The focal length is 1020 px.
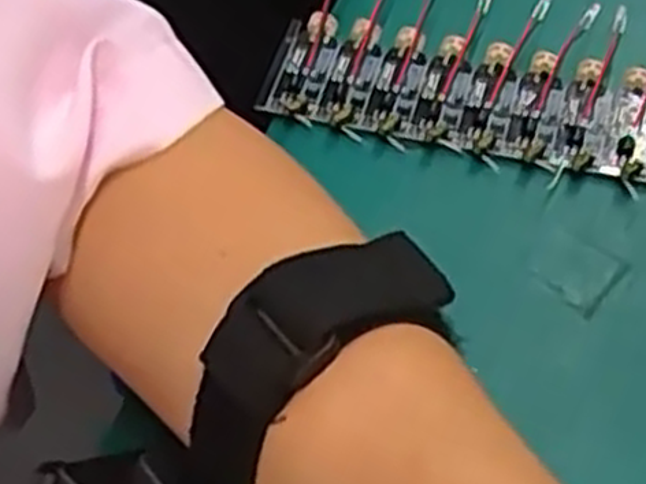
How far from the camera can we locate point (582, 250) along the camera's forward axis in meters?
0.30

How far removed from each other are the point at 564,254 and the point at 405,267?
0.10 meters

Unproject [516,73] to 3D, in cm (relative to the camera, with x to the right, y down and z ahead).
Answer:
(6.6, -5.7, 34.3)

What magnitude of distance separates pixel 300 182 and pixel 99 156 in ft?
0.15

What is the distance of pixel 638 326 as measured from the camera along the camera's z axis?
11.24 inches

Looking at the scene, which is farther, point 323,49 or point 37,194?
point 323,49

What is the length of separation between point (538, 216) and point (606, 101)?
5.1 centimetres

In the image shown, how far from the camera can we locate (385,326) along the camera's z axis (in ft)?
0.67

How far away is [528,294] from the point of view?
0.971 ft

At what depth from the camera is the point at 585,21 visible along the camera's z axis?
0.35 metres

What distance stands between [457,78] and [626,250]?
8.6 centimetres

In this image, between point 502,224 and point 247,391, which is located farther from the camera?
point 502,224

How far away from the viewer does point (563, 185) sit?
32.0cm

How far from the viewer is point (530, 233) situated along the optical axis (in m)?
0.31

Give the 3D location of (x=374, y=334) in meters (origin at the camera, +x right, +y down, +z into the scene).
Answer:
(0.010, 0.018, 0.202)

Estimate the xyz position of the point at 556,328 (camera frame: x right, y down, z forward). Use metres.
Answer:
(0.067, 0.025, 0.290)

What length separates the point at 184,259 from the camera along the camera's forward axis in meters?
0.25

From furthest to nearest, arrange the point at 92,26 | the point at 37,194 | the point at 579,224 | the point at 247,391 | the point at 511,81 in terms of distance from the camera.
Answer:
the point at 511,81
the point at 579,224
the point at 92,26
the point at 37,194
the point at 247,391

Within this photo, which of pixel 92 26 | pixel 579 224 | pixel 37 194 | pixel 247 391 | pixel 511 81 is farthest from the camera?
pixel 511 81

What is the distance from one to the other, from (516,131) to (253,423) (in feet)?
0.54

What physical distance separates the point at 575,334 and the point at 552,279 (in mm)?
19

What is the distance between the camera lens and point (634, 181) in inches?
12.45

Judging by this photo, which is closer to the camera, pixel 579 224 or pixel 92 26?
pixel 92 26
